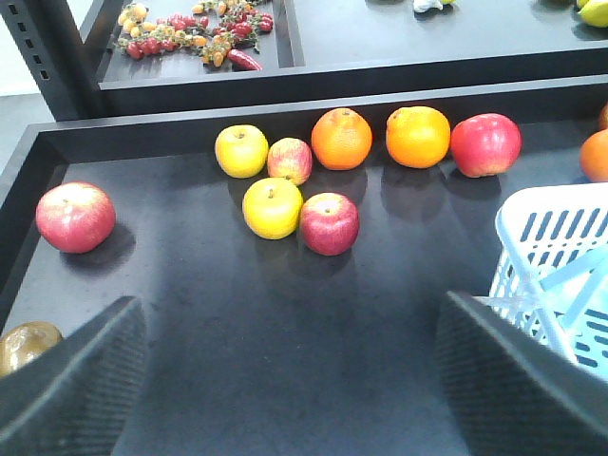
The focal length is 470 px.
need to line the fingers up with the white basket, which way, left or right?
It's right for the white basket.
Give the along-axis distance from the fingertip plane to the white basket. Use centimeters.
23.5 cm forward.
